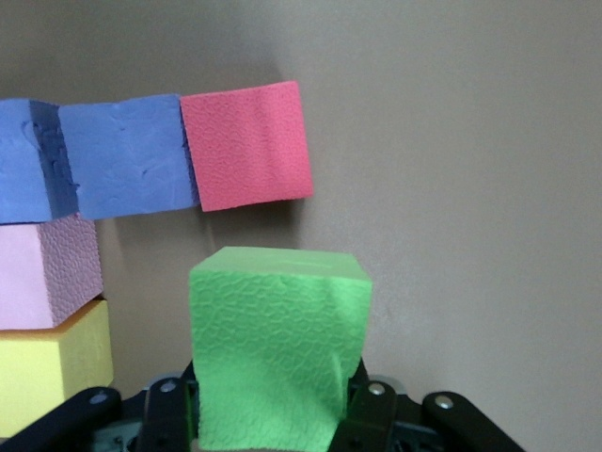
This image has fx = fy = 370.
A rope from the camera is just long enough to reach the red block located at x=246, y=145. Would it reach the green block located at x=277, y=344 too?
yes
Treating the image as a 2D array with row 0 at the bottom, is the red block located at x=246, y=145 in a higher-numbered row than the green block located at x=277, y=344?
yes
If the red block located at x=246, y=145 were picked up and set down right beside the green block located at x=277, y=344, would it have moved mostly toward the camera or away from the camera?
toward the camera
